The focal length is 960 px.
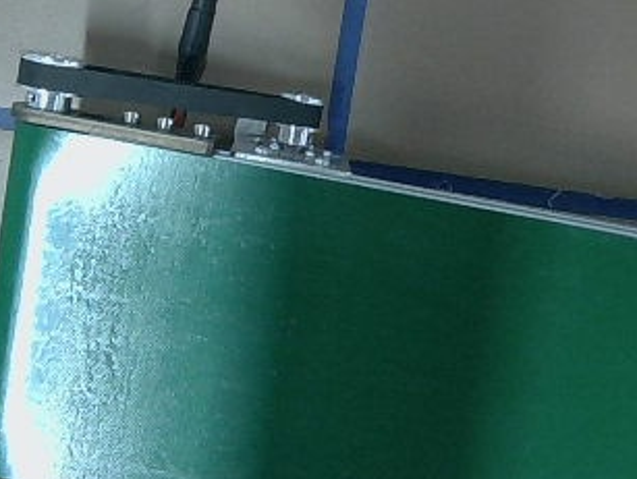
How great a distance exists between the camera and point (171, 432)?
40.0 centimetres

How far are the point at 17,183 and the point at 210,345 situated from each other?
101 mm

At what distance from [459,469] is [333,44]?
0.635ft

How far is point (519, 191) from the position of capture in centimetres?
45.6

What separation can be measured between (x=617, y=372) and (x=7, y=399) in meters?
0.249

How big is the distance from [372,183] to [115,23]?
14.6cm

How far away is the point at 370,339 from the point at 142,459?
0.106 metres

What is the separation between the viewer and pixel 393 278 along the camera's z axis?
0.391 meters

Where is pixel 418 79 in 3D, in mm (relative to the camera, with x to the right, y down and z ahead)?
(46, -74, 443)

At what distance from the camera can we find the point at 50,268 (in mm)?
385

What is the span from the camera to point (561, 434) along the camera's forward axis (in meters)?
0.407

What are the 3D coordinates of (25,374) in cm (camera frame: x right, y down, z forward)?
(-11.9, 5.5, 39.3)

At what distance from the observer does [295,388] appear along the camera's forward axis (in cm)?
39.9

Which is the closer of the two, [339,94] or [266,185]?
[266,185]

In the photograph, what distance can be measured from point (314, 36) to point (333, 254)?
110mm

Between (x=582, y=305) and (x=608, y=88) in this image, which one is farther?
(x=608, y=88)

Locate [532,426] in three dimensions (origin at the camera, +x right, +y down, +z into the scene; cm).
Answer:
(8.7, 7.6, 40.6)

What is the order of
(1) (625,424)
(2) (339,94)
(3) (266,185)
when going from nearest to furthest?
1. (3) (266,185)
2. (1) (625,424)
3. (2) (339,94)

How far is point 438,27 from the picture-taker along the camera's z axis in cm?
43.8

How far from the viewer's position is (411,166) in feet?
1.483

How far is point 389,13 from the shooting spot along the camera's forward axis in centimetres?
43.5

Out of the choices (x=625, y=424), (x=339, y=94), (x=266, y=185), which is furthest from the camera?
(x=339, y=94)
